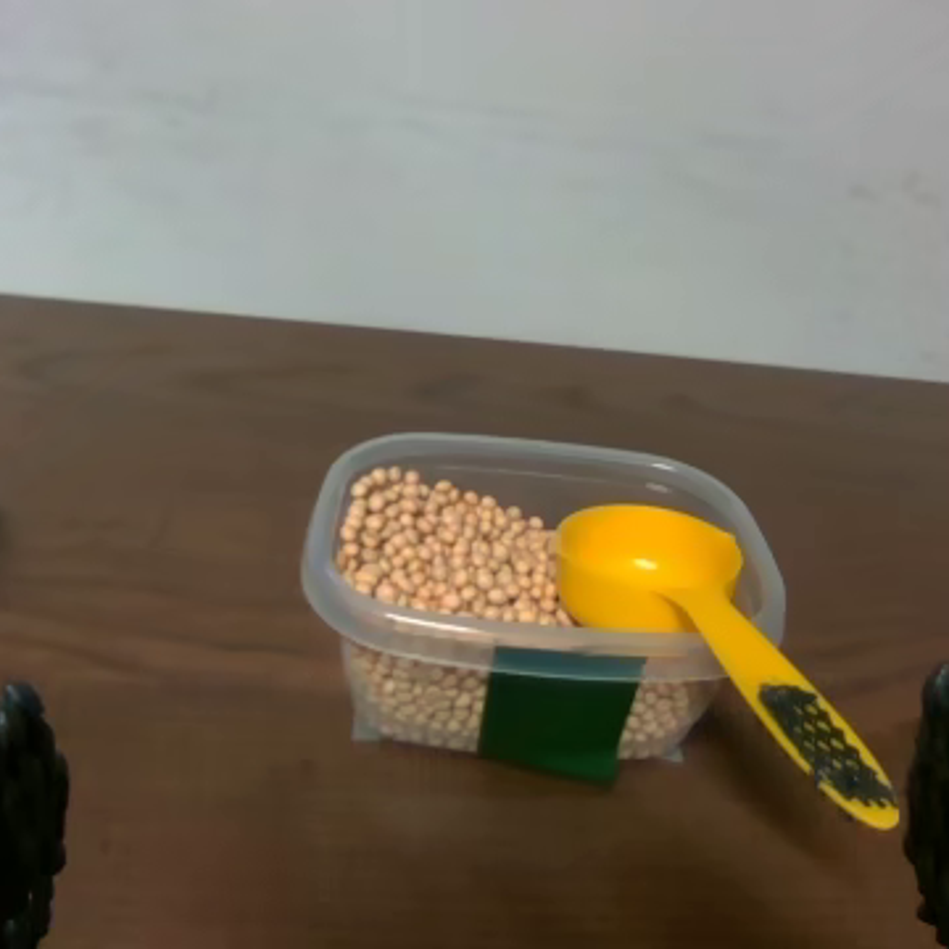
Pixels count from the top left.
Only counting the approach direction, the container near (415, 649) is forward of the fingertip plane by 137 millimeters.
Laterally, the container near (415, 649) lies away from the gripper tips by 17 millimeters to the left.
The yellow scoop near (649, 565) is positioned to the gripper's right.
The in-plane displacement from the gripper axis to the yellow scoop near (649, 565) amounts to 62 millimeters to the right and 84 millimeters down.
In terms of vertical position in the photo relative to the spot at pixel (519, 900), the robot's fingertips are further up.
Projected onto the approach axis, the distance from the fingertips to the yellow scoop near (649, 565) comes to 188 millimeters.
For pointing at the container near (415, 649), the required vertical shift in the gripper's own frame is down.
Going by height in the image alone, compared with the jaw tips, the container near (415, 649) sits higher.
